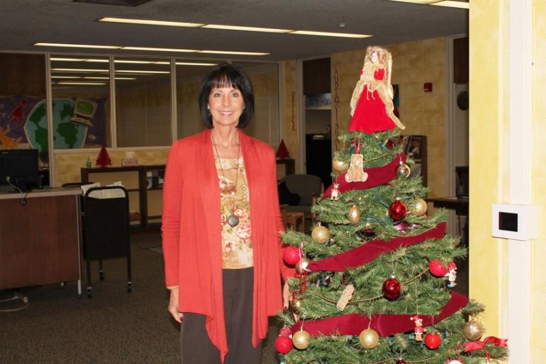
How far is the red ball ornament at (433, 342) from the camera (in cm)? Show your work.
Opposite edges: (423, 341), (441, 341)
Physical size ≈ 6.1 cm
Apparent size = 441 - 423 = 18 px
Focal length ≈ 650 px
Distance = focal length · physical size / apparent size = 650 · 6.1 / 18 = 220.3 cm
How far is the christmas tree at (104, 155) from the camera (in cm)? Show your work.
Opposite edges: (103, 145), (103, 167)
Physical size ≈ 32.5 cm
Apparent size = 167 - 145 = 22 px
Distance = focal length · physical size / apparent size = 650 · 32.5 / 22 = 960.2 cm
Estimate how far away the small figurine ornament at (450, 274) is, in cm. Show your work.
Opposite edges: (451, 261), (450, 288)
Physical size ≈ 9.7 cm
Apparent size = √((451 - 450)² + (288 - 261)²) = 27 px
Distance = focal length · physical size / apparent size = 650 · 9.7 / 27 = 233.5 cm
